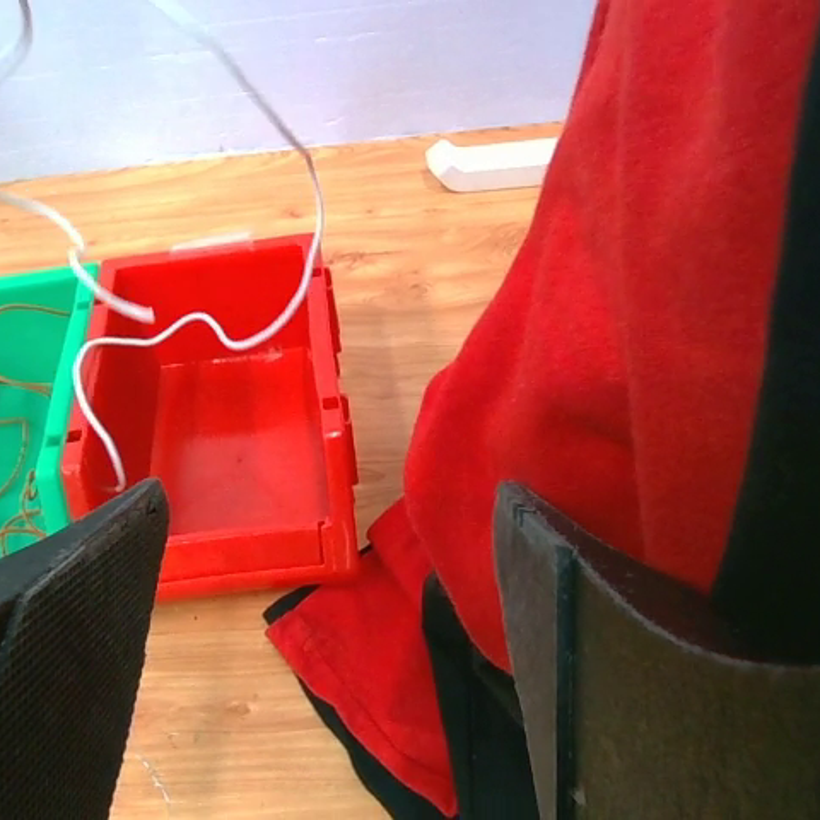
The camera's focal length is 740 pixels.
is the red tray located at (229, 422) more right than the gripper fingers
Return a boolean.
=> false
How far ahead, along the approach direction, is the red tray located at (229, 422) from the gripper fingers?
=> ~180 mm
